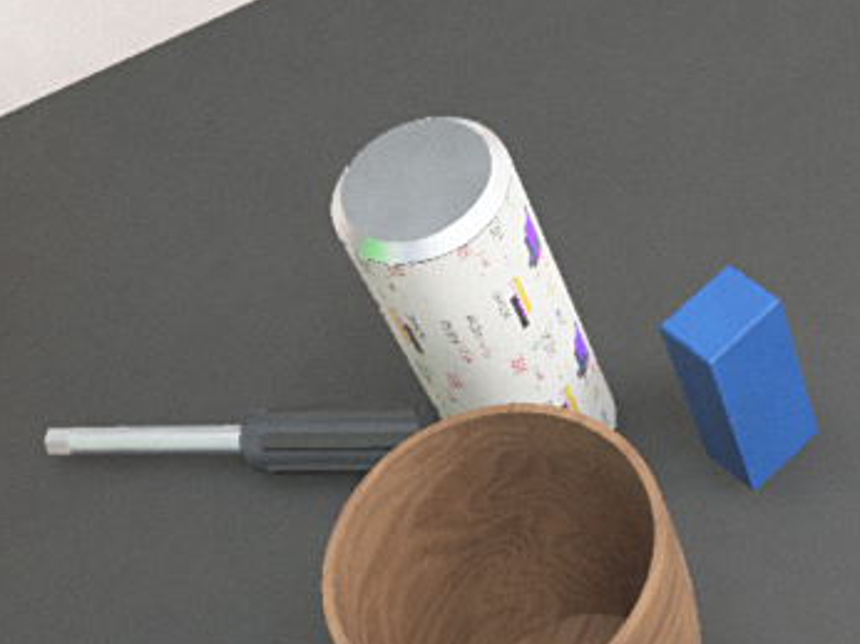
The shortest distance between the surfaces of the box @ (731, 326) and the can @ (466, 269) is 3.2 centimeters.
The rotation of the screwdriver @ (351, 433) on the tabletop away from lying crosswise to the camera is 11°.
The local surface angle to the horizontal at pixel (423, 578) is 84°.
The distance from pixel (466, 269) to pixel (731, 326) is 8.2 centimeters.
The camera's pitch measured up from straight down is 41°.
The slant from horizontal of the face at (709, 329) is 0°.
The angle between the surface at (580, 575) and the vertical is 13°.
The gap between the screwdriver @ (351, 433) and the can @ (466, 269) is 0.5 centimeters.
